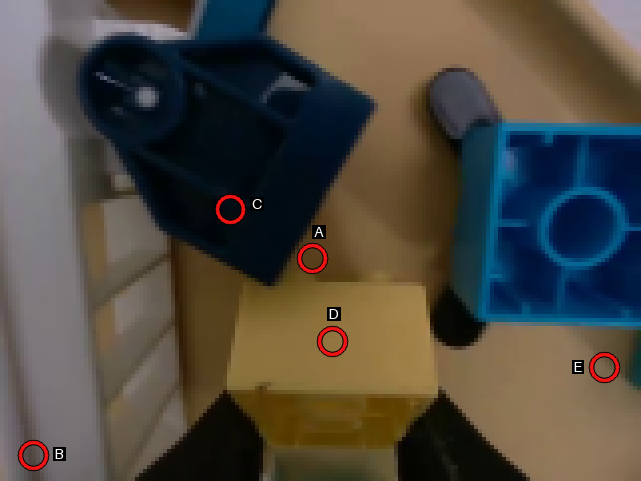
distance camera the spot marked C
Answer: 6.1 cm
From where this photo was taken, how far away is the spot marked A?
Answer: 9.6 cm
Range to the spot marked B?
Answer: 6.3 cm
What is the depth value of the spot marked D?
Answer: 6.7 cm
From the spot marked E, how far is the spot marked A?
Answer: 8.1 cm
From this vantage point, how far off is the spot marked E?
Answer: 10.1 cm
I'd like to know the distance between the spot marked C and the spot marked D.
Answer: 2.8 cm
